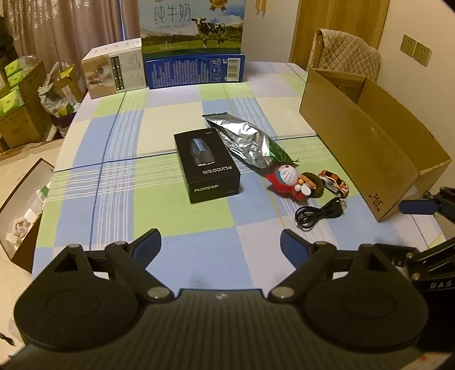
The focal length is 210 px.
* **farther item, the beige product box at [113, 68] vs the toy car at [332, 181]:** The beige product box
* **estimated width of the black FLYCO box at [210, 171]:** 78 mm
